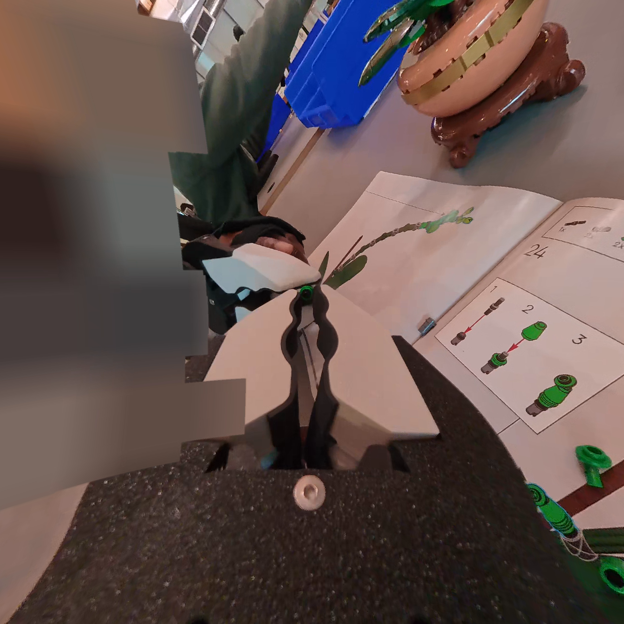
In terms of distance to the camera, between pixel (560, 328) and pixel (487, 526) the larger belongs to pixel (560, 328).
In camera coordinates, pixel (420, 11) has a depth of 14 centimeters.
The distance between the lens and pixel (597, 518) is 8 centimeters.
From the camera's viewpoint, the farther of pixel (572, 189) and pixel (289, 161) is pixel (289, 161).
